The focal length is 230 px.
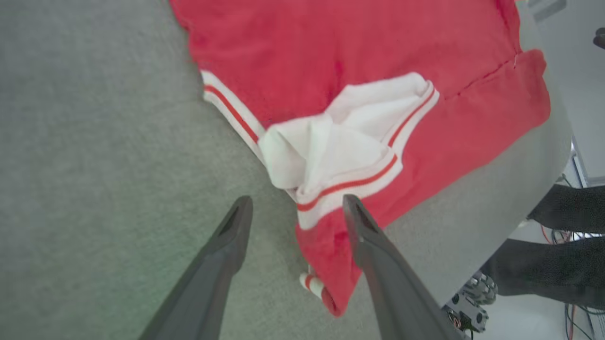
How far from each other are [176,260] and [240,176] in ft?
0.20

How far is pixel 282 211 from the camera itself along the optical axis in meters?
0.16

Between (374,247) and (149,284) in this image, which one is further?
(149,284)

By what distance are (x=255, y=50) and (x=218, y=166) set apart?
3.44 inches

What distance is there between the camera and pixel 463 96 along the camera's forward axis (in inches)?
10.18

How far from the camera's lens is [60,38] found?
133 mm

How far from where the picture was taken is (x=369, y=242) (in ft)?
0.25

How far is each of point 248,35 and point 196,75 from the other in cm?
4.8

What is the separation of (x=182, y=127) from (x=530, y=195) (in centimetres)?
40.3

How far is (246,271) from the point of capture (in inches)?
5.63

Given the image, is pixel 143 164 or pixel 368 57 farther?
pixel 368 57

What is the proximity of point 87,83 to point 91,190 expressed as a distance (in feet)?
0.21

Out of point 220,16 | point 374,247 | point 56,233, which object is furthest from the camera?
point 220,16

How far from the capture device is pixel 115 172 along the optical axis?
0.422 ft

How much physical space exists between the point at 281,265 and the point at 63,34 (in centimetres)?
20.2

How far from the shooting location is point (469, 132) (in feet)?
0.82

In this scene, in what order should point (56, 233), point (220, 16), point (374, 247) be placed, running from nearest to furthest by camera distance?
1. point (374, 247)
2. point (56, 233)
3. point (220, 16)

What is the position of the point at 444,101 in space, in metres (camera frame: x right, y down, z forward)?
(0.153, -0.065, 0.246)

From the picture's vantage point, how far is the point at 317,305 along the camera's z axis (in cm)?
15.8

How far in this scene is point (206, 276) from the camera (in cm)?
6.6

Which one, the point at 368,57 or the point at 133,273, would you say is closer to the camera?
the point at 133,273

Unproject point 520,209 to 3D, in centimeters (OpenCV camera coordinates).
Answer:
(27.0, 5.9, 27.6)

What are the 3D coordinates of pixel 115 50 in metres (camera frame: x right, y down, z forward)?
(-0.120, -0.071, 0.142)
